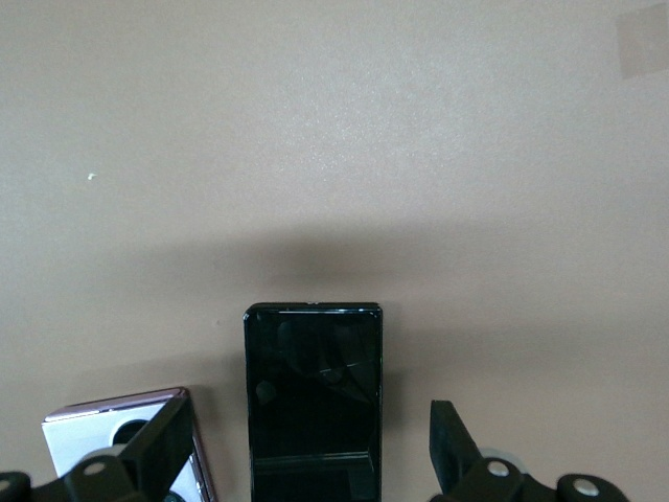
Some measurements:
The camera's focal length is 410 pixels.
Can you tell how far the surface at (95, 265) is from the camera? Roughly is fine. around 21cm
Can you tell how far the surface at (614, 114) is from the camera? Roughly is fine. around 20cm
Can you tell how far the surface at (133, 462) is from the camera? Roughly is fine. around 11cm
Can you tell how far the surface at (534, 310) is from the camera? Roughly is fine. around 21cm
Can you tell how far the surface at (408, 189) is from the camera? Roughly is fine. around 20cm
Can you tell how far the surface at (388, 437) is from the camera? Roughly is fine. around 22cm
